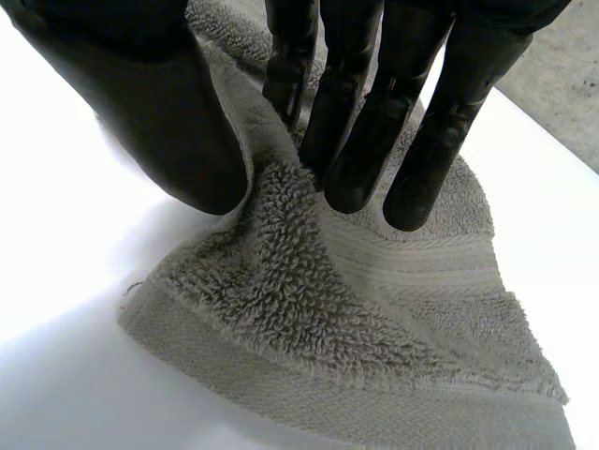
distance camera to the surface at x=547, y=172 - 17.6 in.
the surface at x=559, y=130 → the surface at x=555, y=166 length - 4.8 in.
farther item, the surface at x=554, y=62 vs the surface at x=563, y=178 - The surface at x=554, y=62.
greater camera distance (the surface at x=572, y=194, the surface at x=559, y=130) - The surface at x=559, y=130.
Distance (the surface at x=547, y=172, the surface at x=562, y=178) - 1.0 in.
